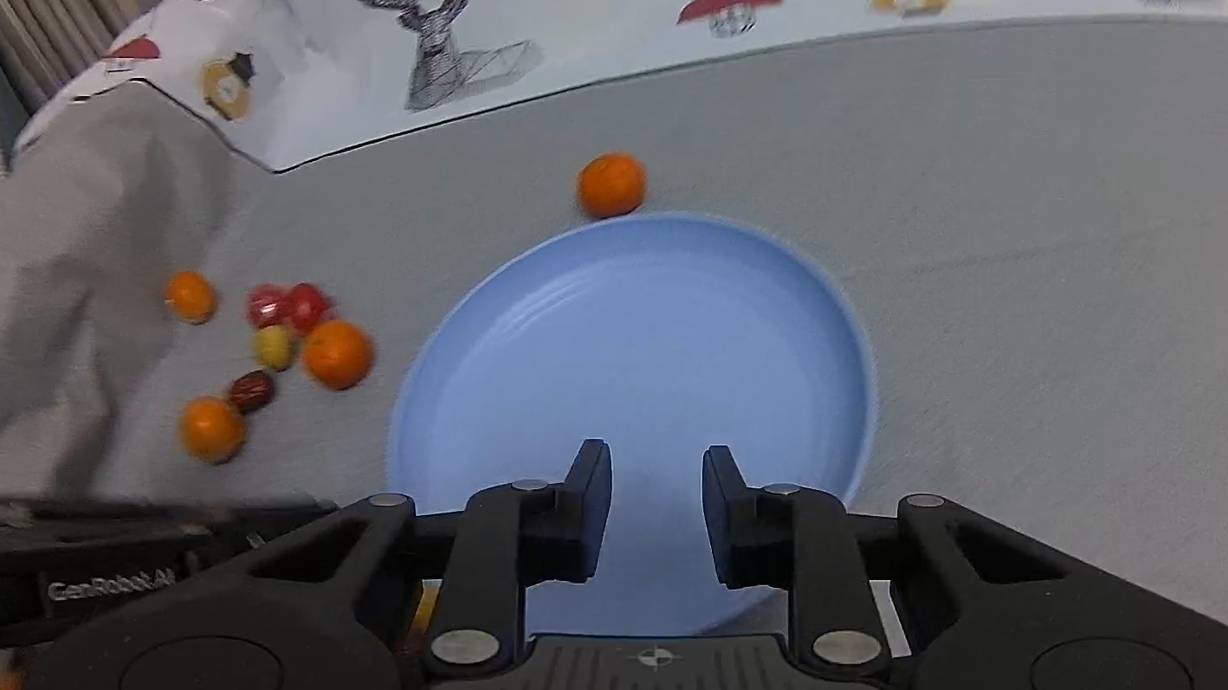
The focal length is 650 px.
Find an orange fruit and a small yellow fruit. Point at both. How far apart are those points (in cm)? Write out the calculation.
Orange fruit: at (612, 182), depth ≈ 34.7 cm
Small yellow fruit: at (271, 342), depth ≈ 33.5 cm
Difference in the image plane ≈ 22.3 cm
Depth difference = 34.7 - 33.5 = 1.2 cm
Straight-line distance = sqrt(difference in the image plane^2 + depth difference^2) = sqrt(22.3^2 + 1.2^2) = 22.3 cm
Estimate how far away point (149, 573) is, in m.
0.10
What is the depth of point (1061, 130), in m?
0.32
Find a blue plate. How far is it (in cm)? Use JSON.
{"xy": [665, 338], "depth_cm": 29.1}
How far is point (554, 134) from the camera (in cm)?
42.2
